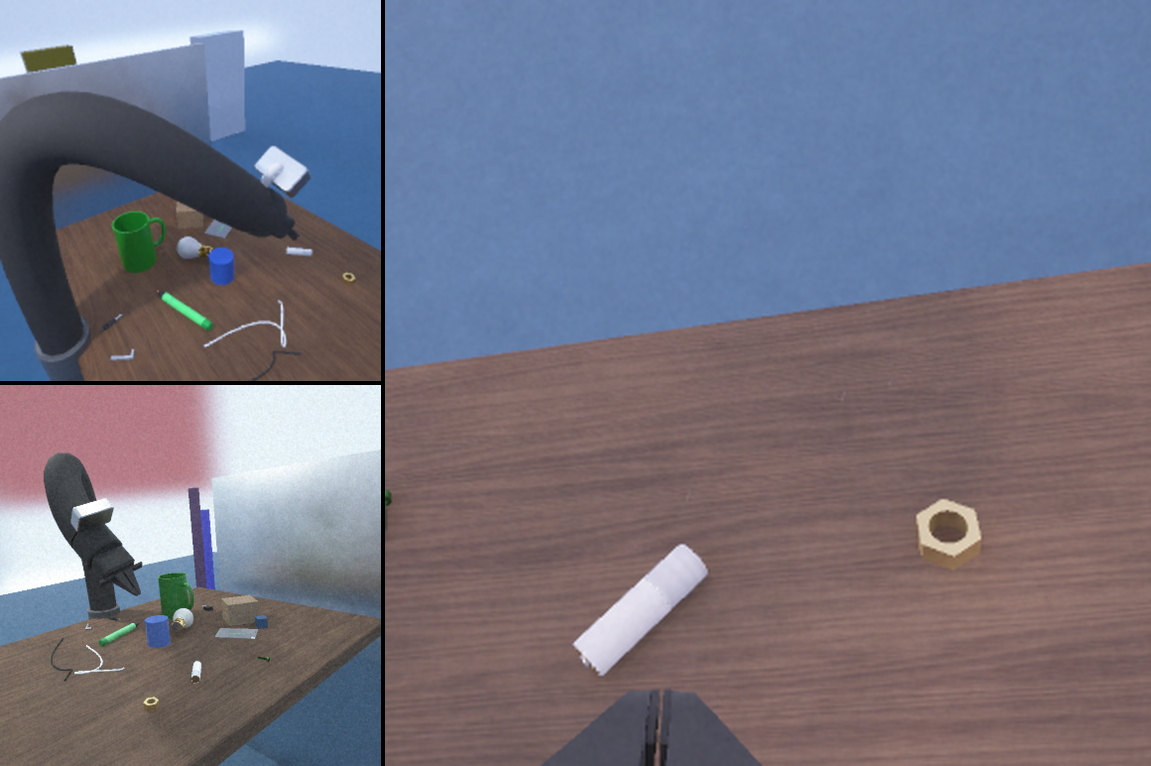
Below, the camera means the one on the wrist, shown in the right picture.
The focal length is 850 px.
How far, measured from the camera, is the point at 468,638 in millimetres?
298

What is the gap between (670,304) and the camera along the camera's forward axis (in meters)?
1.378

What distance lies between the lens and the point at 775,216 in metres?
1.484

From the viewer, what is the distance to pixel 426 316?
1449 millimetres

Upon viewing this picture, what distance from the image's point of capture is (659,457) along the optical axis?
1.113 feet

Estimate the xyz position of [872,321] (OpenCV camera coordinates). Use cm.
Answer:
(4.4, -2.6, 37.1)

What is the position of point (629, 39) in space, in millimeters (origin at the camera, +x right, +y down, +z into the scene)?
(-331, -815, 1997)

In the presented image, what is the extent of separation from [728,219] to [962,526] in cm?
125.3

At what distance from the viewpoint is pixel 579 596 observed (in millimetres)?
303

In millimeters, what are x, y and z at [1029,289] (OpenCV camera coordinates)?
(110, -40, 370)

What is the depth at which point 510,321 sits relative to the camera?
140.9 cm

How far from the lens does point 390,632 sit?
0.997 ft

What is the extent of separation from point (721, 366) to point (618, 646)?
13.3 cm

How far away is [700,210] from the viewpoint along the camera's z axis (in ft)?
5.015
